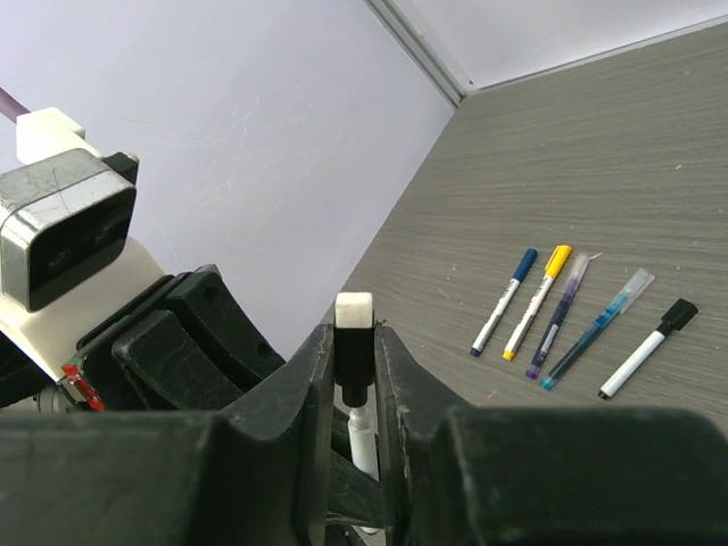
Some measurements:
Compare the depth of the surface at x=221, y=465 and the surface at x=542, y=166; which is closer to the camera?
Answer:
the surface at x=221, y=465
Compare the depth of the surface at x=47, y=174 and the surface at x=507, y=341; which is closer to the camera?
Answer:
the surface at x=47, y=174
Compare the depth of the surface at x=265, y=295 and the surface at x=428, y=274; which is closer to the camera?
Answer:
the surface at x=428, y=274
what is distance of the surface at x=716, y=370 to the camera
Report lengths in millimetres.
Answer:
328mm
